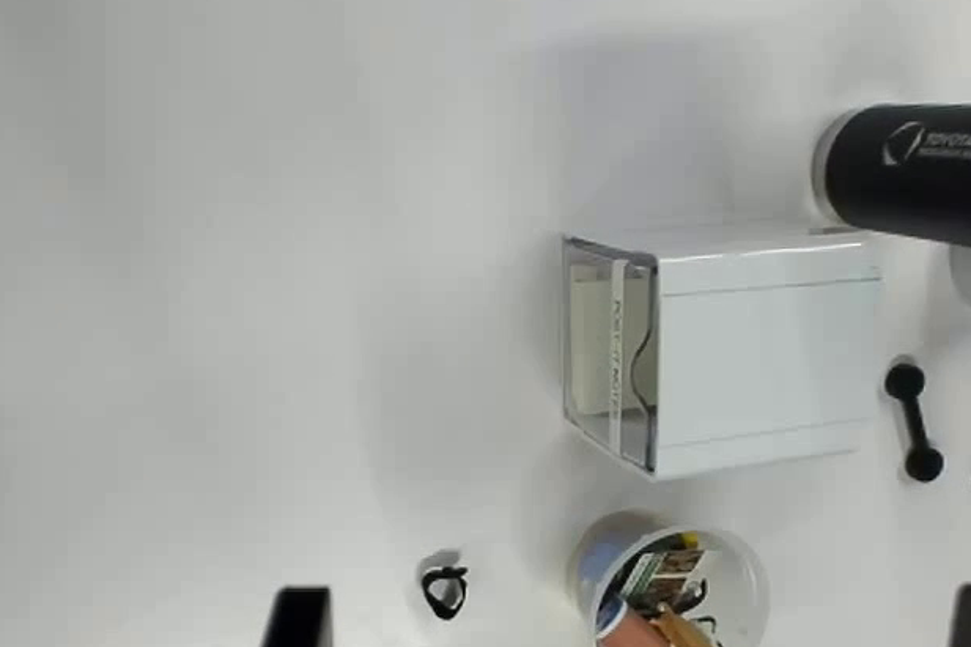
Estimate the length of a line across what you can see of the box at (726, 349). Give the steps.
True size ≈ 17.8 cm
Endpoints: (565, 361), (876, 339)
Size in the image = √((876 - 565)² + (361 - 339)²) = 312 px
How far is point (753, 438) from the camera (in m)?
0.582
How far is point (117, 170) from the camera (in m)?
0.607
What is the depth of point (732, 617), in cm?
70.5
